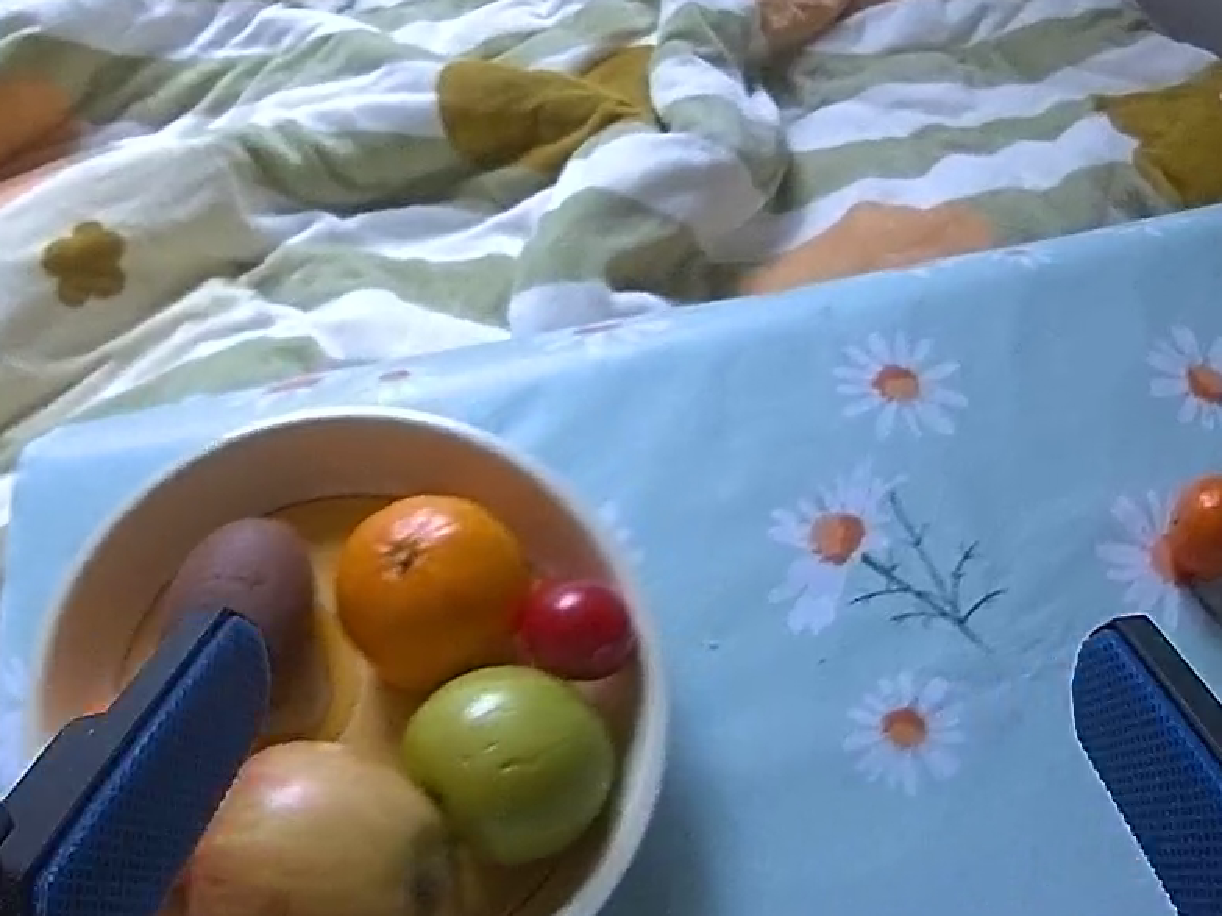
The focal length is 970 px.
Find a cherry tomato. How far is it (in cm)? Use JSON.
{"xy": [578, 629], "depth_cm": 25.4}
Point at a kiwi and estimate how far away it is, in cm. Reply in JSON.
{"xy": [247, 582], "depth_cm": 26.1}
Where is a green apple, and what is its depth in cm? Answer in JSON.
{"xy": [507, 762], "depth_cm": 21.8}
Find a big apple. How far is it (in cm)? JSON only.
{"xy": [317, 879], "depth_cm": 17.7}
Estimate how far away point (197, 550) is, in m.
0.272
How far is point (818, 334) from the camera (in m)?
0.391
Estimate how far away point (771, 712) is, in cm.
28.7
